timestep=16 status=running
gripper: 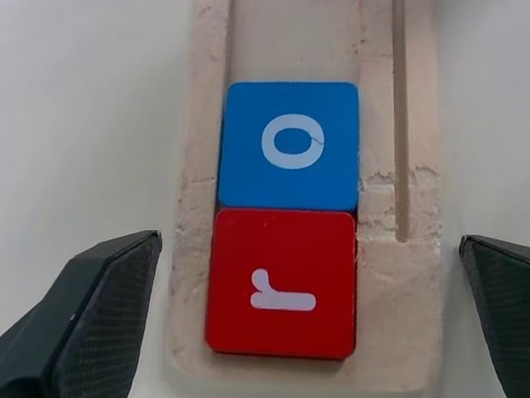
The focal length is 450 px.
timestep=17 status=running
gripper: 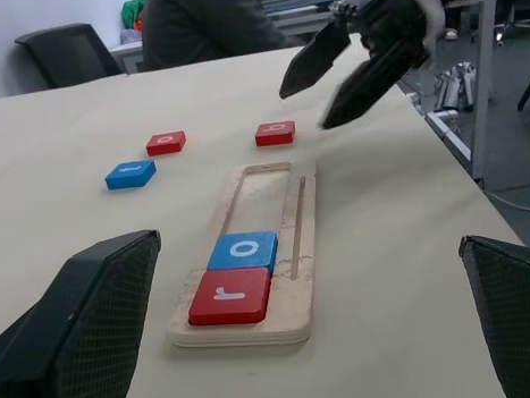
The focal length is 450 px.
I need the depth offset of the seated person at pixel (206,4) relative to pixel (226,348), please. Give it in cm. How much farther the seated person at pixel (206,4) is than pixel (226,348) from the camera: 80.0cm.
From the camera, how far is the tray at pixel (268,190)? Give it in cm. The depth of the tray at pixel (268,190) is 32.0cm.
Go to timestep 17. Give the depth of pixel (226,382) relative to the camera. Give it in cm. The distance from the camera to pixel (226,382) is 17.6cm.
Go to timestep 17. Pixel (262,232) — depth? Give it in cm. Along the camera's viewing axis, pixel (262,232) is 25.3cm out.
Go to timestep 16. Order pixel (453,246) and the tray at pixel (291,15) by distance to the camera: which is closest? Of the tray at pixel (291,15) and pixel (453,246), the one nearer the lens is pixel (453,246).
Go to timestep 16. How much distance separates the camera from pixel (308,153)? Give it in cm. The z-distance from the camera to pixel (308,153) is 10.2cm.
